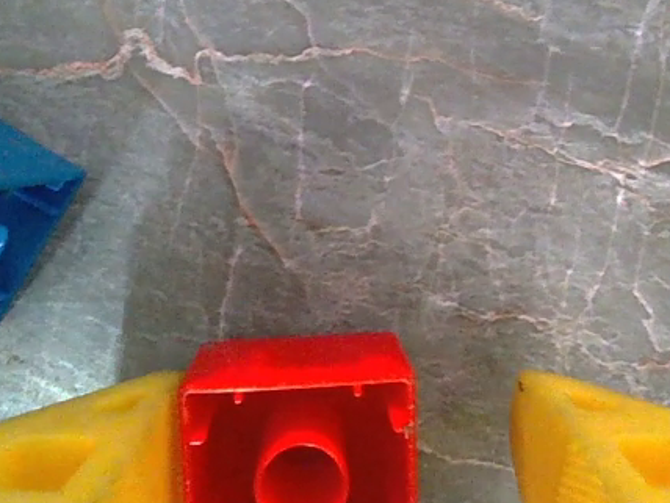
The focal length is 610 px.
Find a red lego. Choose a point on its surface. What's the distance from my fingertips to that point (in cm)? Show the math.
Where the fingertips would meet: at (354, 400), depth ≈ 9.3 cm
Red lego: at (299, 427), depth ≈ 7.8 cm
Forward = object depth - fingertip depth = 7.8 - 9.3 = -1.5 cm
Right of the fingertips ≈ -0.7 cm
Down from the fingertips ≈ -0.2 cm
Distance = √(forward² + right² + down²) = √((-1.5)² + (-0.7)² + (-0.2)²) = 1.7 cm
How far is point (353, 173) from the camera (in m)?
0.104
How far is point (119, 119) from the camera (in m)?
0.101
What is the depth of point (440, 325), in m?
0.106
